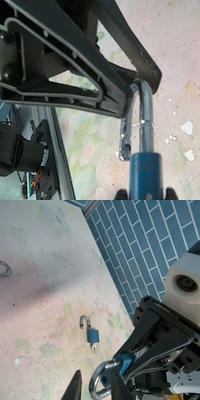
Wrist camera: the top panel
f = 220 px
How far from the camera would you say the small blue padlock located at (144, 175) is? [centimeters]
Approx. 8.1 centimeters.
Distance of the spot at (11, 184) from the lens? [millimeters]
Approx. 686 millimeters.
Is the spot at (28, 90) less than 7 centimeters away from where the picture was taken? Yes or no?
No.
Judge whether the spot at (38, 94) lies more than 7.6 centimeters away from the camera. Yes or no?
Yes.
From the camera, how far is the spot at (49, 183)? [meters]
Approx. 0.513 meters.
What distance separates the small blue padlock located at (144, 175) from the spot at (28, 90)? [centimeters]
Approx. 7.6 centimeters.
